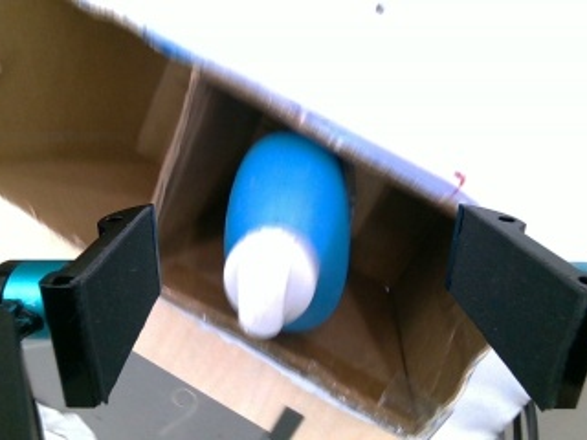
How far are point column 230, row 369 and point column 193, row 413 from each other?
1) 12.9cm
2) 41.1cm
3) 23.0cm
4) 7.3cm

4

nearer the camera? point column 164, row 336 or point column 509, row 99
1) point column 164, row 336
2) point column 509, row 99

2

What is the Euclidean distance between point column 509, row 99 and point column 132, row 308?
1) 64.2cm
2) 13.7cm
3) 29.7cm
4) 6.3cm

3

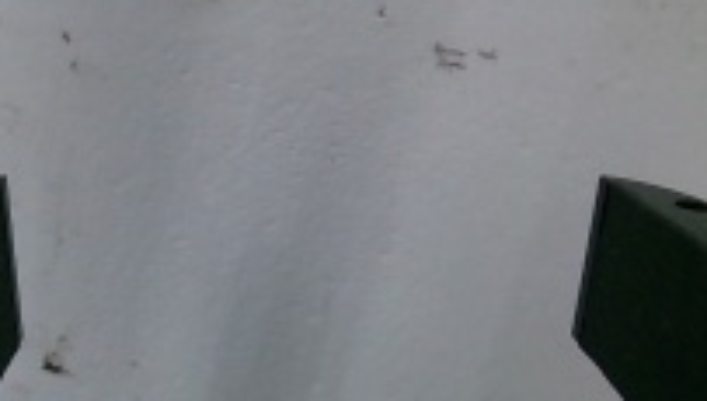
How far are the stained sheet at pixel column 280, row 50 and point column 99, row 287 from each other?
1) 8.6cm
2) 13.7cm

1

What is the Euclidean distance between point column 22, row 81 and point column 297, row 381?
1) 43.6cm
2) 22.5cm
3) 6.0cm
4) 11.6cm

4

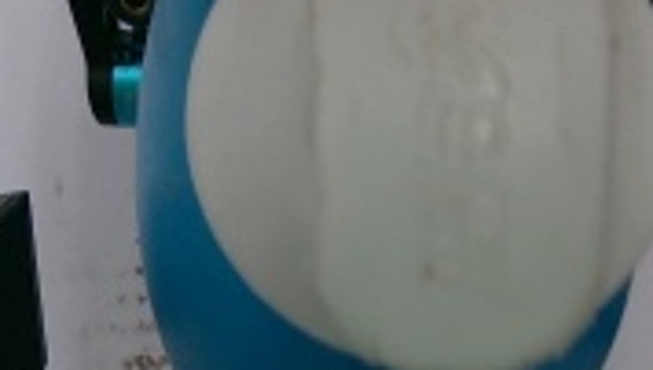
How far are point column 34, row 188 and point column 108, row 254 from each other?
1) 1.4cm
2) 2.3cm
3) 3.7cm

3

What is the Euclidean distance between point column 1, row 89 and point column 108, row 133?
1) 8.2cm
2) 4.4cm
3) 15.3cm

2

